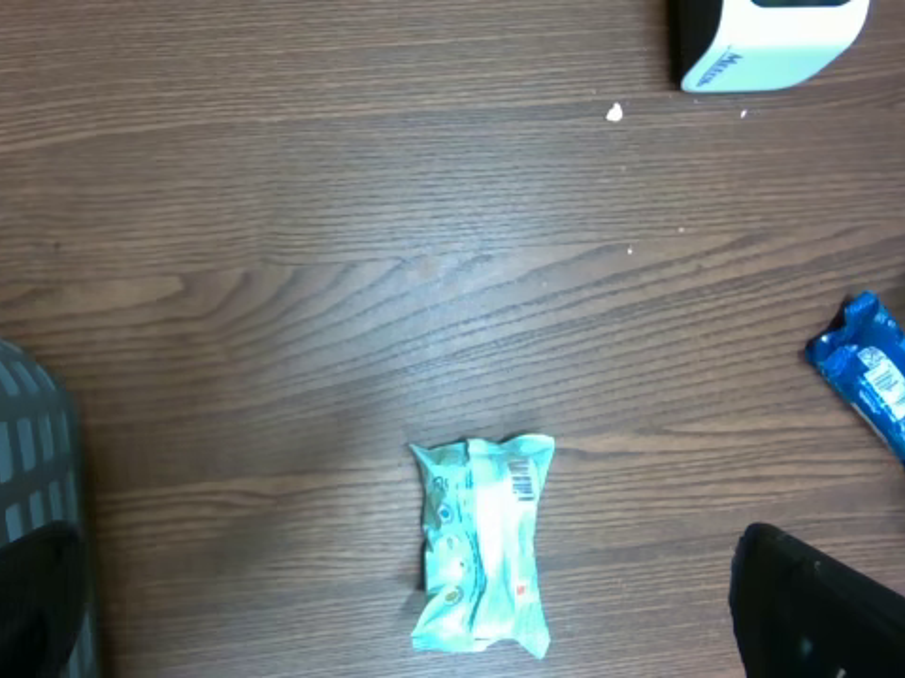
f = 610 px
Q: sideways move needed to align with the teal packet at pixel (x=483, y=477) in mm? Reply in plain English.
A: Approximately 48 mm right.
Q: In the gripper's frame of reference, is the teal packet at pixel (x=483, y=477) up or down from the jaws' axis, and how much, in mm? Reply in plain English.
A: Move 154 mm down.
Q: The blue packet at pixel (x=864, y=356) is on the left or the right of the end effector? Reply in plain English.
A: right
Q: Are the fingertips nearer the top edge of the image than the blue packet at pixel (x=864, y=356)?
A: No.
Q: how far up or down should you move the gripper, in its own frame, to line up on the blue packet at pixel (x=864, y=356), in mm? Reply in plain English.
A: Go 108 mm down.
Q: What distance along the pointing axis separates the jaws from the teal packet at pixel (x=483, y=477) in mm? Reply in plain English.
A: 212 mm in the pointing direction.
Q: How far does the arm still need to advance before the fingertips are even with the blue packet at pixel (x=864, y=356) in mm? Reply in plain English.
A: Estimated 275 mm.
